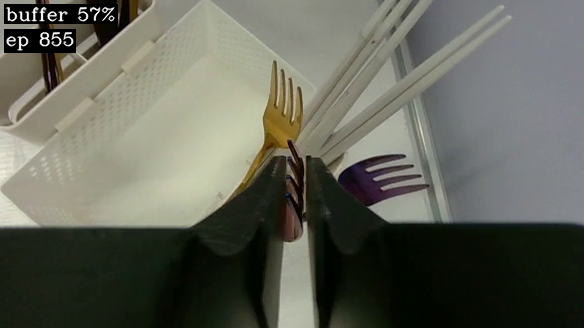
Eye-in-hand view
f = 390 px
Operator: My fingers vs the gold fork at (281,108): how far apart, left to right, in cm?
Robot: 0.7 cm to the left
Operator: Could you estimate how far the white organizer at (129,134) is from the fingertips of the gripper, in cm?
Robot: 26.5 cm
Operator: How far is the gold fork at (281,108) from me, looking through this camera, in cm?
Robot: 19.4 cm
